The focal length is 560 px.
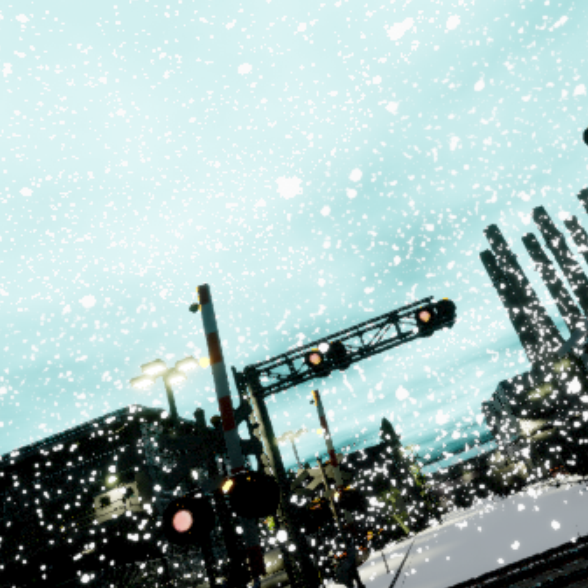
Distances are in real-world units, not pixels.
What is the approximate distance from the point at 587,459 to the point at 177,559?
26.8 m

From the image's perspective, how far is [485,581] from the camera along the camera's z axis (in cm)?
1692

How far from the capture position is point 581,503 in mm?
29101

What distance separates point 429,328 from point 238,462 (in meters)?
12.5

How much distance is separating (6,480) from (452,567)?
30701mm

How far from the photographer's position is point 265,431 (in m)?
19.8

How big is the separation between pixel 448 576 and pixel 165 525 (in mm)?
15871

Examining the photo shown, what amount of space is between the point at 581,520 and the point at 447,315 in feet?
36.2

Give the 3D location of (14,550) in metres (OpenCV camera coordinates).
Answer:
(-16.02, 14.95, 34.44)

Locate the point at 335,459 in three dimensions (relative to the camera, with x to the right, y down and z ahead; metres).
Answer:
(1.60, 6.03, 20.45)

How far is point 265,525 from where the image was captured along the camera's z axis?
5771 cm

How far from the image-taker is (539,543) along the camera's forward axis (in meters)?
20.5

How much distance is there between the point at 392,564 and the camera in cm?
3422

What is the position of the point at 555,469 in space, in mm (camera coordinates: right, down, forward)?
(35692, 23900, 73629)

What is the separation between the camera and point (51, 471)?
39324 mm

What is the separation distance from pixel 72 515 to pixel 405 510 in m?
45.2

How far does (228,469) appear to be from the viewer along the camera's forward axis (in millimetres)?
53070

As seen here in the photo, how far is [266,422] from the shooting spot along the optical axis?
19940 millimetres
